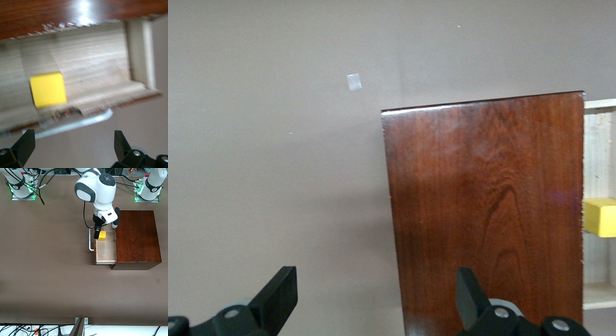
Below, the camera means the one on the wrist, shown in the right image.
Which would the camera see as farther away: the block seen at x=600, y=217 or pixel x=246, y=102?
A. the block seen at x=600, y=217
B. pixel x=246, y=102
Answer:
B.
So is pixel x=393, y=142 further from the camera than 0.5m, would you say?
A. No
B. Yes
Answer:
A.
